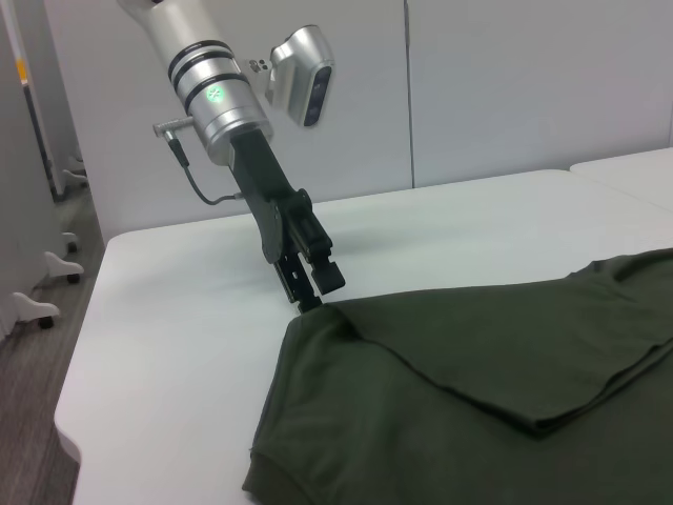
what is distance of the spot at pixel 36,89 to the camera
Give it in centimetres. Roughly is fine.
363 cm.
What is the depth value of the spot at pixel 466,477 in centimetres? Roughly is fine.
32 cm.
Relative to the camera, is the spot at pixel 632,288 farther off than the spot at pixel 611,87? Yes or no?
No.
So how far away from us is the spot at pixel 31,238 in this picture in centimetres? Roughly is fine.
267 cm.
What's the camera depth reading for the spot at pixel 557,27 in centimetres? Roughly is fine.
82 cm.
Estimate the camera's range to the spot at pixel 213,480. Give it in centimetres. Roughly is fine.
35 cm.
